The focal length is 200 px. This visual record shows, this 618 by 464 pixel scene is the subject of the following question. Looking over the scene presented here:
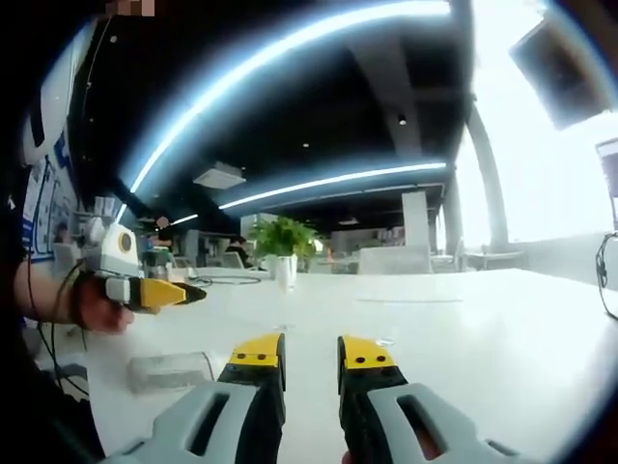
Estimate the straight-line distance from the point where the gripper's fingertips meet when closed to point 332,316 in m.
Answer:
0.283

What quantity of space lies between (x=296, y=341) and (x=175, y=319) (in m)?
0.244

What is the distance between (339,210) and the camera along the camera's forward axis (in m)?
5.648

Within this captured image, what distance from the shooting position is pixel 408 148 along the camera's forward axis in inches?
122.69

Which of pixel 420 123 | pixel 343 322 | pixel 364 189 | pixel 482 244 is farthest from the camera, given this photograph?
pixel 364 189

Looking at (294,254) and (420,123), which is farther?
(420,123)

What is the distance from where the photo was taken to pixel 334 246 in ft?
18.431

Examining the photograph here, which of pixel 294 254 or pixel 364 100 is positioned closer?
pixel 294 254

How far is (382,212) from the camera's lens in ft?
18.121

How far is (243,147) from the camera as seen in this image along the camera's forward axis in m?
3.071

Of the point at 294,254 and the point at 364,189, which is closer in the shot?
the point at 294,254

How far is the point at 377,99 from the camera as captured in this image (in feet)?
6.871

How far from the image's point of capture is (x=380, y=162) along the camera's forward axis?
3638mm

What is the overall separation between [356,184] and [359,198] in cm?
74.7

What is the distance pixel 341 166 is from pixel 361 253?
2.952 m

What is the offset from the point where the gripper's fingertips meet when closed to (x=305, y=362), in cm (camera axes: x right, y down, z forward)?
(-2.6, 8.7, 7.8)

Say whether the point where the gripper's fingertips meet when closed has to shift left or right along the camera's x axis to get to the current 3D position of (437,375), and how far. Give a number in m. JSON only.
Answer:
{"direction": "right", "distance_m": 0.105}

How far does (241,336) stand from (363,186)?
4.736m

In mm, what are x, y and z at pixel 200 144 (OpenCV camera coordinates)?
(-1992, -1586, 2773)

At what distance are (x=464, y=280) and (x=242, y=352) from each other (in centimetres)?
84.4

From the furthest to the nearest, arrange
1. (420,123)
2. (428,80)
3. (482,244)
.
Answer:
(420,123) > (482,244) > (428,80)

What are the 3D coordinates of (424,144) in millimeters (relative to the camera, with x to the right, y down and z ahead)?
(1835, -1631, 2946)

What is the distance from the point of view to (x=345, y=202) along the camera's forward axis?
5.439 metres

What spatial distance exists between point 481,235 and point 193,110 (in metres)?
4.193

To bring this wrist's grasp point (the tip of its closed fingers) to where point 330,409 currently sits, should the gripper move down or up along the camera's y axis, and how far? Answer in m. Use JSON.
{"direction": "down", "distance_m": 0.079}

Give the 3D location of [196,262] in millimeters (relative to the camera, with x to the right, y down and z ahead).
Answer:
(-3419, 669, 4995)

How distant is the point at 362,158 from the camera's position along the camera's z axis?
11.515 feet
